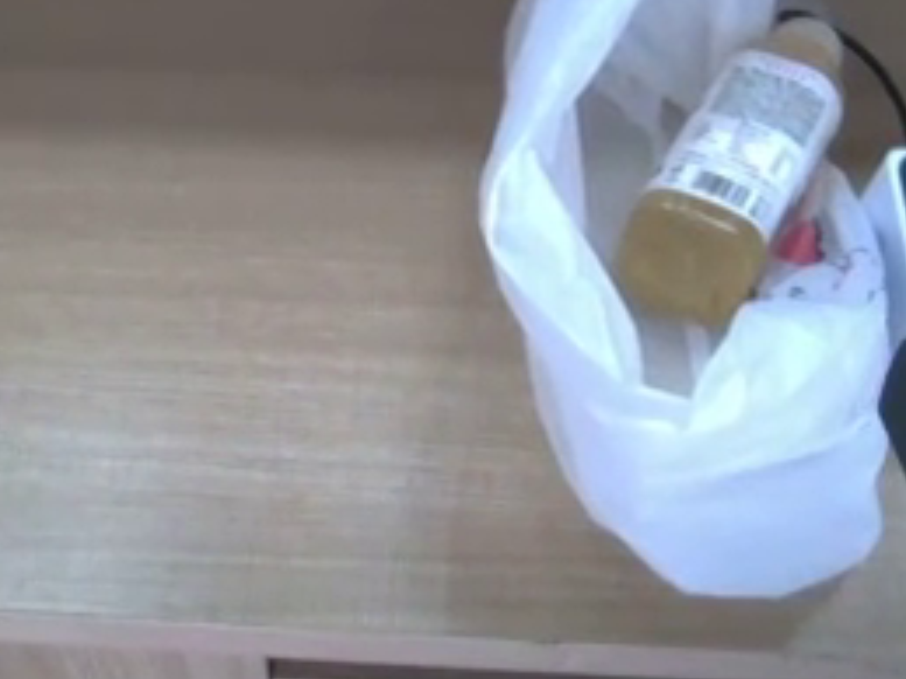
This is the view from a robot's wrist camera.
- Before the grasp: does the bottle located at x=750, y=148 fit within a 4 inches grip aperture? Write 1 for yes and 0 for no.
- 1
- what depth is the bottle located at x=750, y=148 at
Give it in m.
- 0.445 metres
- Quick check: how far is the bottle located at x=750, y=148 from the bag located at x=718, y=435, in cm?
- 18.0 centimetres
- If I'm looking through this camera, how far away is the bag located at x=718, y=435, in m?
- 0.316 metres
